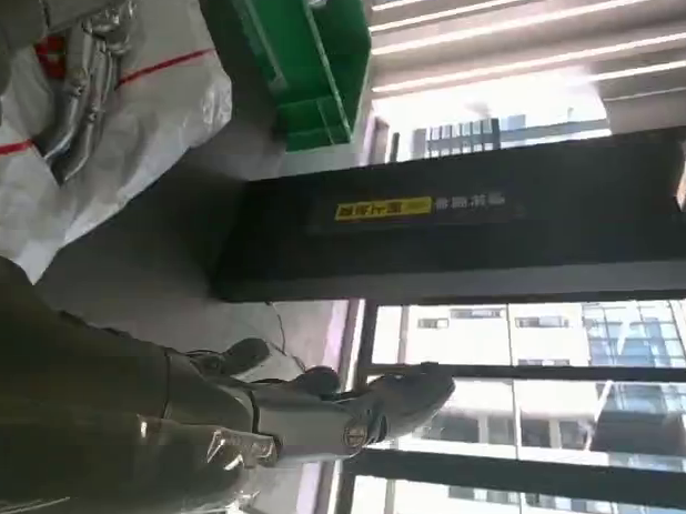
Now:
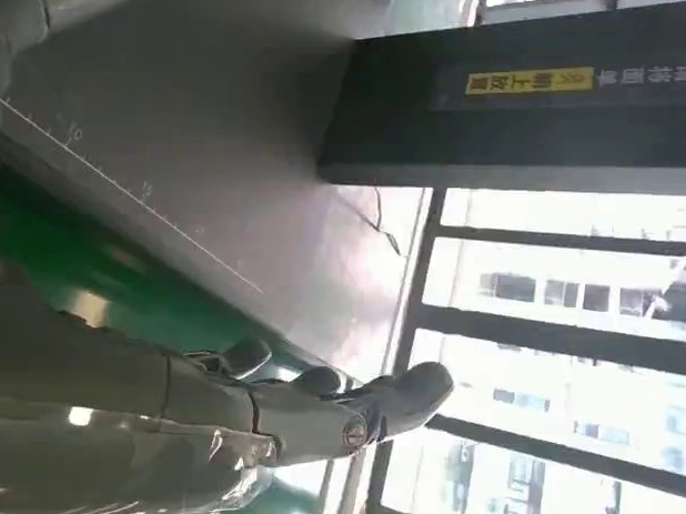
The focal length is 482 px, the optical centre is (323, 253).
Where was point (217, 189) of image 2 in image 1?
[98, 299]
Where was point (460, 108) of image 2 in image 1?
[332, 230]
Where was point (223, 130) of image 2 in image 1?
[108, 247]
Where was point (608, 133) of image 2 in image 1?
[445, 244]
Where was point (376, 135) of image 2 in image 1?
[262, 258]
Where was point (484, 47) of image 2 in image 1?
[347, 183]
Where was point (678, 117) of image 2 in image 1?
[495, 228]
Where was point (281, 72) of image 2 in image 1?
[171, 204]
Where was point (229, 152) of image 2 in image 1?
[113, 267]
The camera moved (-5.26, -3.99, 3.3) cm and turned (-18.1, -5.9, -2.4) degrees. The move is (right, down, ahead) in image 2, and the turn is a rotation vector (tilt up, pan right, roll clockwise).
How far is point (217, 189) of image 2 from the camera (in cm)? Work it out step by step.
In image 1: (98, 299)
Lens distortion: small
With the camera's turn undone = (98, 299) rotated by (18.1, 5.9, 2.4) degrees = (153, 138)
Parallax in x = 153 - 217 = -64 px
Pixels from centre = 153 - 323 = -170 px
Depth = (focal length × move right - pixels from centre × move ahead) / parallax = (482 × (-5.26) - (-170) × 3.3) / (-64) = (-2535.32 - (-561)) / (-64) = -1974.32 / (-64) = 30.8 cm
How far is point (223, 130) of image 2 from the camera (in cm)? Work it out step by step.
In image 1: (108, 247)
Lens distortion: small
With the camera's turn undone = (108, 247) rotated by (18.1, 5.9, 2.4) degrees = (159, 84)
Parallax in x = 159 - 223 = -64 px
Pixels from centre = 159 - 323 = -164 px
Depth = (focal length × move right - pixels from centre × move ahead) / parallax = (482 × (-5.26) - (-164) × 3.3) / (-64) = (-2535.32 - (-541.2)) / (-64) = -1994.12 / (-64) = 31.2 cm
